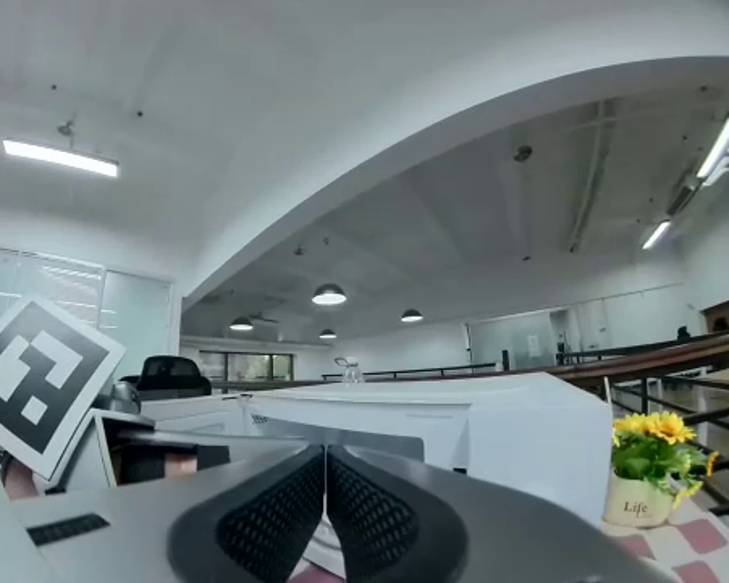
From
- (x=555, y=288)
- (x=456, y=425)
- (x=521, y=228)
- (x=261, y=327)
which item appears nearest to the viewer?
(x=456, y=425)

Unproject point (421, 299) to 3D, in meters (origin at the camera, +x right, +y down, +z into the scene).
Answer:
(1.251, 0.163, 5.410)

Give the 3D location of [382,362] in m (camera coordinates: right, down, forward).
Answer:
(0.425, 1.600, 5.390)

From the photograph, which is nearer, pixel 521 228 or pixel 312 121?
pixel 312 121

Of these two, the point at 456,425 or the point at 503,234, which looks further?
the point at 503,234

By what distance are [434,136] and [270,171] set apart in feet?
4.403

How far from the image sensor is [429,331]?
206.61 inches

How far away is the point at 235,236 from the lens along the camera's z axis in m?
2.102

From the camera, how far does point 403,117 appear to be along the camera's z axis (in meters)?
1.232

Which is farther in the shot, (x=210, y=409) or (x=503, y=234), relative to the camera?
(x=503, y=234)

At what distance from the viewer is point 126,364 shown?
215.3 centimetres

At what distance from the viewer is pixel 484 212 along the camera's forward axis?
332.9cm

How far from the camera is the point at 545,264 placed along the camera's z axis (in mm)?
4232

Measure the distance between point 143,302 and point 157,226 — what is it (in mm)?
1049

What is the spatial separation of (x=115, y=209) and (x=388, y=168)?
3.406 metres

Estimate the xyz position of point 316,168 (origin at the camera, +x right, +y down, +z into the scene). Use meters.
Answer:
(-0.303, -0.826, 1.558)

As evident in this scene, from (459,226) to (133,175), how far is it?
428.1 cm

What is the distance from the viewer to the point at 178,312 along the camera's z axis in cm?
272.4

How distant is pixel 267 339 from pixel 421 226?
395.0 cm

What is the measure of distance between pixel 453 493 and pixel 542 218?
14.526 feet

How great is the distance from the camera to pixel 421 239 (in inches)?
154.44

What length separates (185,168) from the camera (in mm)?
2134

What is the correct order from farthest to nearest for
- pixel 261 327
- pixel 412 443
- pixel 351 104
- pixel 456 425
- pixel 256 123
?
pixel 261 327, pixel 256 123, pixel 351 104, pixel 412 443, pixel 456 425
